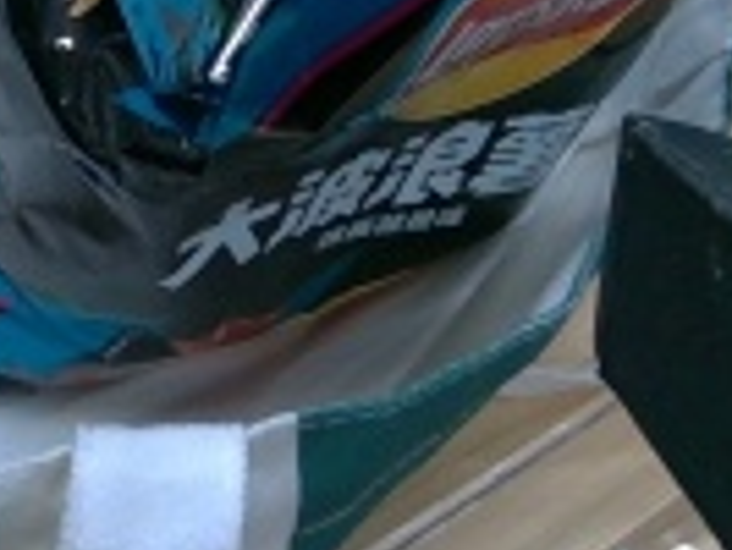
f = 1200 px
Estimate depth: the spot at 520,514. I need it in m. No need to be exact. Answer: About 0.30 metres.
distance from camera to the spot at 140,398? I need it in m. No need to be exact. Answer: About 0.27 metres.
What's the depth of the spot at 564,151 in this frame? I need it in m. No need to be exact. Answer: About 0.25 metres.
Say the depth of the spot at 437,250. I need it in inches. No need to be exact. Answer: About 10 inches.
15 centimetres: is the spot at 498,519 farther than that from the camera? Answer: Yes.
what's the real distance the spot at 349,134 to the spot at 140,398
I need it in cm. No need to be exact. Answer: About 10 centimetres.
